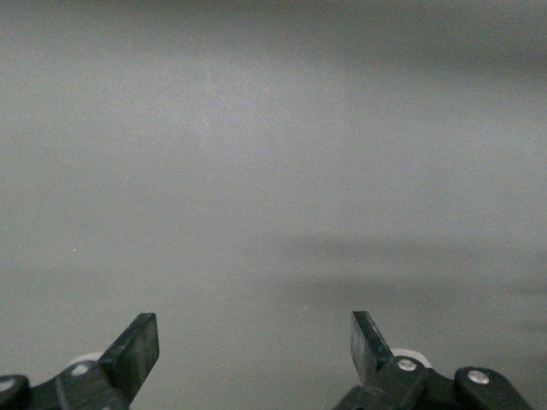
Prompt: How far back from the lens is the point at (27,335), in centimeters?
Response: Maybe 55.6 centimeters.

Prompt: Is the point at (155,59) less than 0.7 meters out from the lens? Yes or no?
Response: yes

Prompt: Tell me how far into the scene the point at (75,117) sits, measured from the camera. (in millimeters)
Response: Roughly 507 millimeters from the viewpoint.

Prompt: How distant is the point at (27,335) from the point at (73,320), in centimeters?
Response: It comes to 8.4 centimeters.

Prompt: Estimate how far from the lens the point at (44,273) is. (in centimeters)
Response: 54.2 centimeters, roughly.

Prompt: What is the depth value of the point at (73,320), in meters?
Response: About 0.551 meters.

